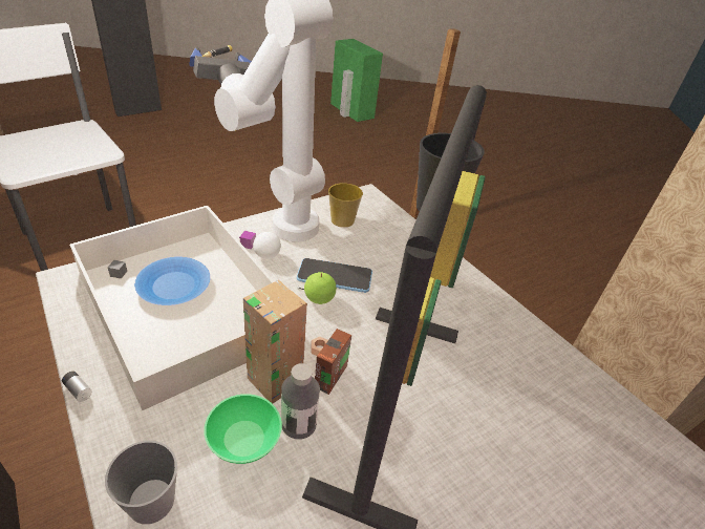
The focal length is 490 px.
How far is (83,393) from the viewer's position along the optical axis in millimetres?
766

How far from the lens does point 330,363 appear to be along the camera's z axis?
79.0 centimetres

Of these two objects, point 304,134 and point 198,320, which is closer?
point 198,320

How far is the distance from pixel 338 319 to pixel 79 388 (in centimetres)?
47.4

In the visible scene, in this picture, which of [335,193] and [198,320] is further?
[335,193]

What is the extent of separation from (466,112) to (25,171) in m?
1.733

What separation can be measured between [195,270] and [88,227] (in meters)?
1.521

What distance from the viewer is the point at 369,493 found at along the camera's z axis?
2.107 ft

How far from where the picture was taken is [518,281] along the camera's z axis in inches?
88.29

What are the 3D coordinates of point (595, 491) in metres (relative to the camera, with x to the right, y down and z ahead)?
(0.360, 0.338, 0.764)

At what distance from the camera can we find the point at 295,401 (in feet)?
2.337

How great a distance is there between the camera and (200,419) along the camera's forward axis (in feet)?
2.547

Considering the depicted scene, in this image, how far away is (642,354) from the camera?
1149 millimetres

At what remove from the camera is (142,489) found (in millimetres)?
676

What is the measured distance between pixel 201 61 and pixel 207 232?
14.94 inches

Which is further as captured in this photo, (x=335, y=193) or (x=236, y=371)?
(x=335, y=193)

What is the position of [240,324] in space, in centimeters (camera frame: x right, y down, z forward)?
(-21.7, 11.7, 93.9)
